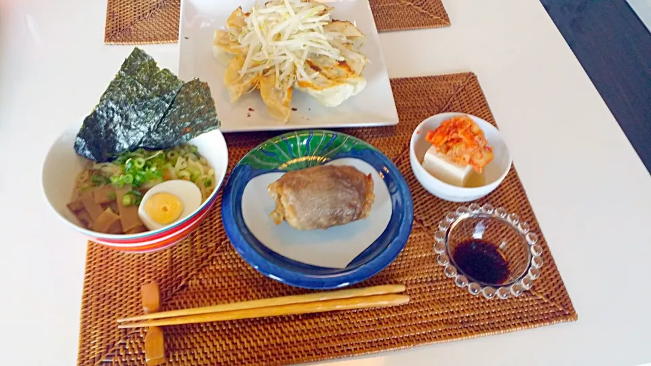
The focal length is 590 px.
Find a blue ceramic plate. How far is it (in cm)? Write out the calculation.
Pixel: (298, 242)
Opposite edges: (222, 203), (411, 221)
Apparent span = sqrt((411 - 222)^2 + (221 - 203)^2) = 190 px
Real span ≈ 16.3 cm
Distance from the camera = focal length * real span / apparent span = 590 * 16.3 / 190 = 50.6 cm
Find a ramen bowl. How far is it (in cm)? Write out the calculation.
Pixel: (129, 242)
Opposite edges: (43, 190), (215, 198)
Apparent span = sqrt((215 - 43)^2 + (198 - 190)^2) = 172 px
Real span ≈ 13.7 cm
Distance from the camera = focal length * real span / apparent span = 590 * 13.7 / 172 = 47.0 cm
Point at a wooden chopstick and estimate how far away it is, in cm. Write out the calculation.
Pixel: (278, 310)
Opposite edges: (117, 327), (408, 298)
Apparent span = sqrt((408 - 117)^2 + (327 - 298)^2) = 292 px
Real span ≈ 23.0 cm
Distance from the camera = focal length * real span / apparent span = 590 * 23.0 / 292 = 46.5 cm
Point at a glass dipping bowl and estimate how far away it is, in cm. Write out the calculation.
Pixel: (499, 244)
Opposite edges: (439, 224), (540, 275)
Apparent span = sqrt((540 - 439)^2 + (275 - 224)^2) = 113 px
Real span ≈ 9.8 cm
Distance from the camera = focal length * real span / apparent span = 590 * 9.8 / 113 = 51.2 cm
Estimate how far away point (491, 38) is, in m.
0.695
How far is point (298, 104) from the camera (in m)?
0.589
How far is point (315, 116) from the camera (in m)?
0.578
